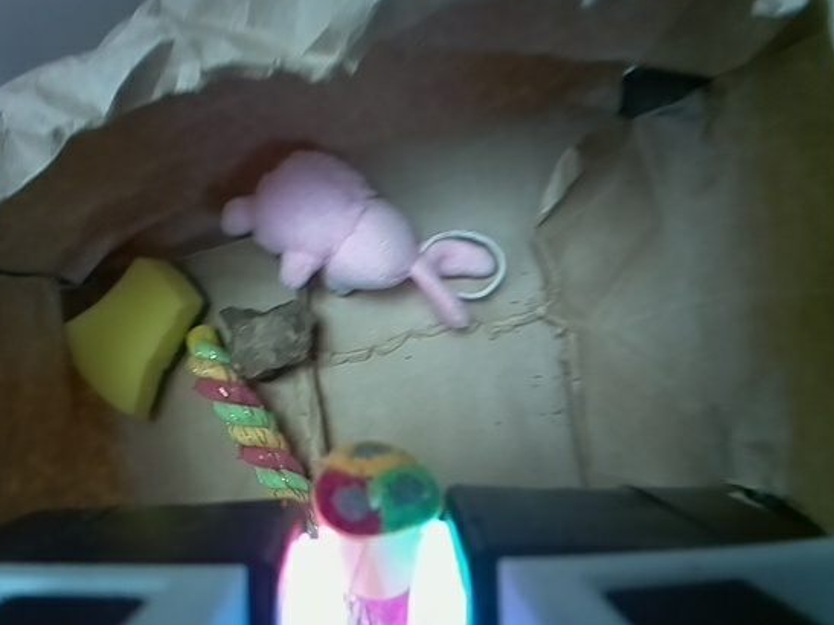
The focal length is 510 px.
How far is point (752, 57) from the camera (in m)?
0.106
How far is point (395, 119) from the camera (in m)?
0.195
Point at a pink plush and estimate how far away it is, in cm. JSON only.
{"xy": [314, 214], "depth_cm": 18.0}
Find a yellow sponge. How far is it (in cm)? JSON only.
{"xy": [125, 339], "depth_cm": 19.5}
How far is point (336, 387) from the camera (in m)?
0.220
